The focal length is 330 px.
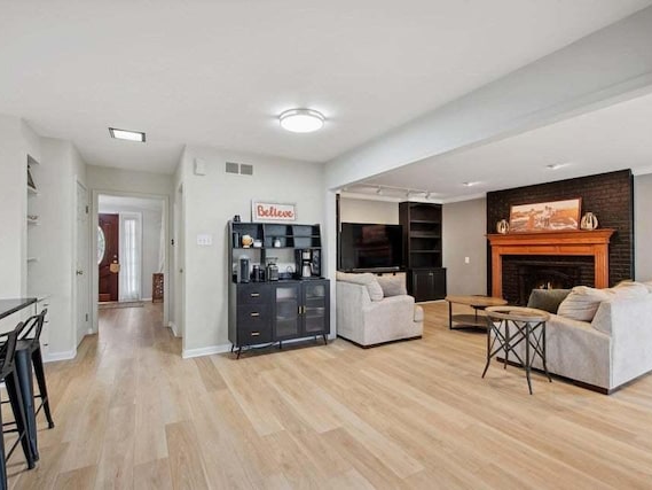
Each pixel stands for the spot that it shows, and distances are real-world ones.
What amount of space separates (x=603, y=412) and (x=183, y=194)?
14.8 feet

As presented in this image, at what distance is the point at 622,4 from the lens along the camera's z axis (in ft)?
5.65

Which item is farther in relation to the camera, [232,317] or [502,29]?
[232,317]

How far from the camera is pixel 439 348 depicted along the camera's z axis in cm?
428

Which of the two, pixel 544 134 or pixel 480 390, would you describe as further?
pixel 544 134

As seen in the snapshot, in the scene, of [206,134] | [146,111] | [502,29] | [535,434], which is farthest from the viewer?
[206,134]

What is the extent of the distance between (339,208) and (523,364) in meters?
4.28

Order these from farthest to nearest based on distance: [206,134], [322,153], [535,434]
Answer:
[322,153]
[206,134]
[535,434]

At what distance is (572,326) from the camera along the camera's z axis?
3.20 metres

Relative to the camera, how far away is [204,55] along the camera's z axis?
210 cm

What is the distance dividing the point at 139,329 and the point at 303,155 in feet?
12.5

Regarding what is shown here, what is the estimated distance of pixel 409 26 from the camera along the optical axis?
6.17 feet

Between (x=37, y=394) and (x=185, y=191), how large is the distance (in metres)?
2.39

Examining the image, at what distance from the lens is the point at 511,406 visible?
2699mm

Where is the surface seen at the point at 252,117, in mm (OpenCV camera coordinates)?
(-694, -1196, 3085)

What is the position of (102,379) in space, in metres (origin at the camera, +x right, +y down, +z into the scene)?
(-2.19, 1.31, 3.17)

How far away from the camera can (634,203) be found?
5264 millimetres

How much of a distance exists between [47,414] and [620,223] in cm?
738

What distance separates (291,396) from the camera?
9.36ft

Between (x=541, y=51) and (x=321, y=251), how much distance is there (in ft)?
10.6

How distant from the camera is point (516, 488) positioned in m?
1.79

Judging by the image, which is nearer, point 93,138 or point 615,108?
point 615,108

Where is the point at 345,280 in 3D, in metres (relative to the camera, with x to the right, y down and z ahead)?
(0.26, 0.50, 4.65)
